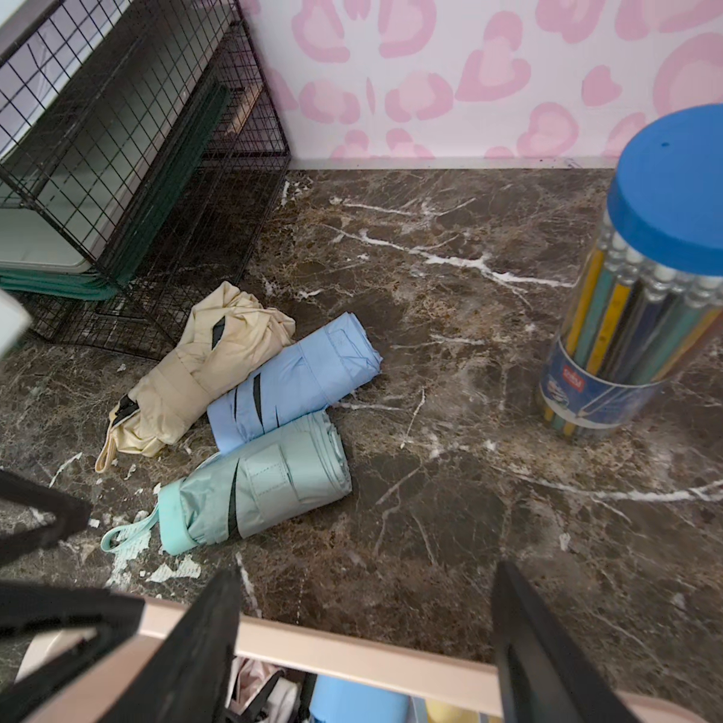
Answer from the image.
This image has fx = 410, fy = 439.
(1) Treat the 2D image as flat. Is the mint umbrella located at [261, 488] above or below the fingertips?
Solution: above
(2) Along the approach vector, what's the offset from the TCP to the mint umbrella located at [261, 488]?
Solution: 6.9 inches
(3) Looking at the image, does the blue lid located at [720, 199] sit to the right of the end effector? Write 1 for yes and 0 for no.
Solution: 1
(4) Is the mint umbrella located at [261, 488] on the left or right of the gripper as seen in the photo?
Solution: left
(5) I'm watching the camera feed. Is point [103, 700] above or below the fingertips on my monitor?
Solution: below
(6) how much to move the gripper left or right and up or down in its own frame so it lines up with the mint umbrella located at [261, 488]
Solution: 2.7 inches to the left, 5.1 inches down
